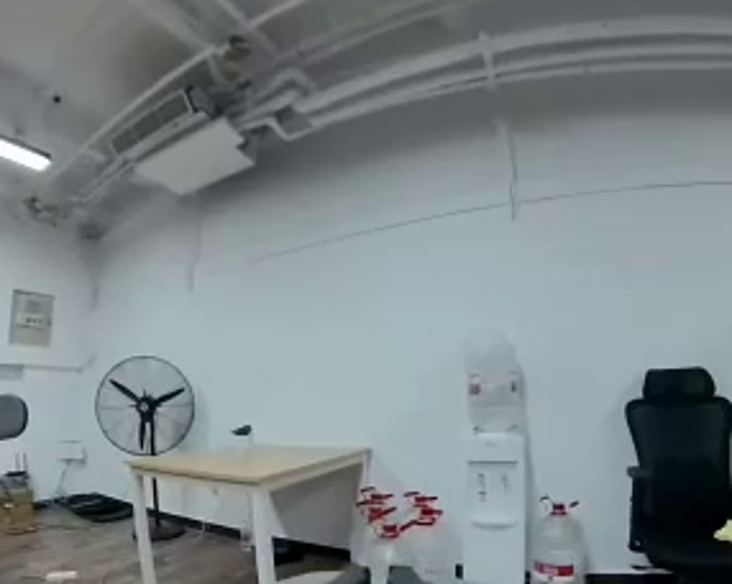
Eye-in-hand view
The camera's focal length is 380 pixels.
| camera depth of the spot at x=108, y=108 | 9 ft |
| depth at the spot at x=403, y=221 | 8 ft |
| the spot at x=331, y=288 depth | 8 ft |
| the spot at x=101, y=508 range from camera | 9 ft |
| closest to lens, the spot at x=451, y=324 or the spot at x=183, y=511 | the spot at x=451, y=324 |
| lens-to-spot at x=183, y=434 distance | 9 ft |
